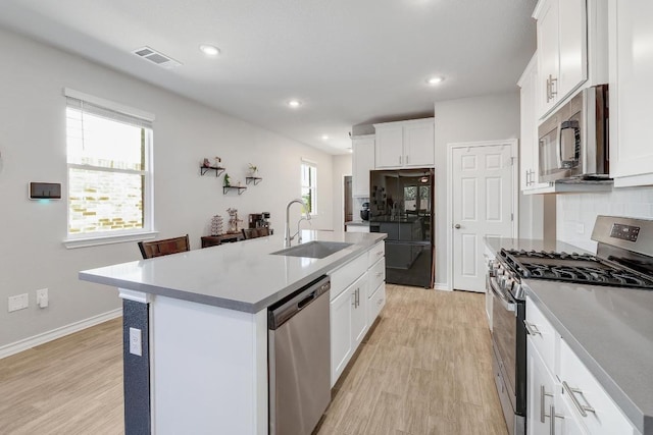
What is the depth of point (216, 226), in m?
4.379
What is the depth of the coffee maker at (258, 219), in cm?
511.3
